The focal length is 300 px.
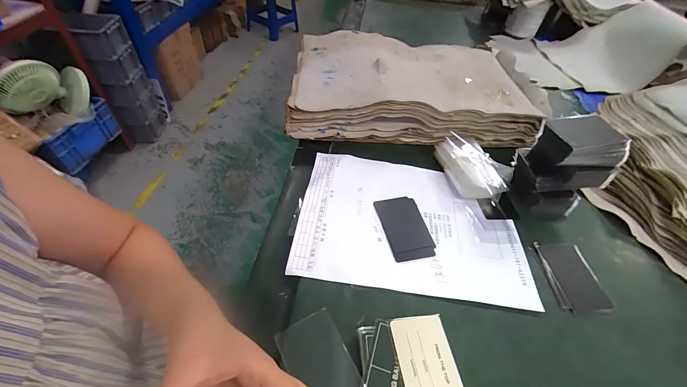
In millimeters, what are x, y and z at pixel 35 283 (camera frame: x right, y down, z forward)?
(-221, 64, 213)

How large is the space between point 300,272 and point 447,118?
0.33 m

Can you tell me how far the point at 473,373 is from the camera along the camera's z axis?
0.923 ft

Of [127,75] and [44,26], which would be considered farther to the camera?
[127,75]

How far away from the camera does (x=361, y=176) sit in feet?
1.45

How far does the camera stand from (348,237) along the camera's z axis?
37.4cm

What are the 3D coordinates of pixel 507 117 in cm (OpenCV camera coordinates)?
(26.2, -12.1, 47.4)

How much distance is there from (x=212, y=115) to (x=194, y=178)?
0.50 metres

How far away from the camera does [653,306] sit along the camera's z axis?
353 mm

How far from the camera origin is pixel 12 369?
0.18m

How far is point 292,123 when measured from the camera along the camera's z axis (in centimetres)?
47.6

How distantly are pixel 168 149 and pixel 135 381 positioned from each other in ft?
4.96

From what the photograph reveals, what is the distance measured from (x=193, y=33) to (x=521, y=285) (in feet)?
7.28

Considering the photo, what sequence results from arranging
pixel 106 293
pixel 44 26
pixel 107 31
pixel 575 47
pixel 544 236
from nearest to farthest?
pixel 106 293, pixel 544 236, pixel 575 47, pixel 44 26, pixel 107 31

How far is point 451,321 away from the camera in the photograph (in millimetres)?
315

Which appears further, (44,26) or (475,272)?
(44,26)

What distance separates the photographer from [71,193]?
0.922ft

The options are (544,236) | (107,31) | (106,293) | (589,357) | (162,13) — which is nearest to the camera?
(106,293)

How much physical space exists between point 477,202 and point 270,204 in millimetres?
1133

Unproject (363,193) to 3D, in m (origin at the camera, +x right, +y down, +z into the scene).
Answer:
(0.028, 0.000, 0.423)

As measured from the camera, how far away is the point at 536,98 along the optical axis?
52.0 centimetres

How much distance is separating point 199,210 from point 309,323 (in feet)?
3.90

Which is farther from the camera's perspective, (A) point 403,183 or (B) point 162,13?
(B) point 162,13
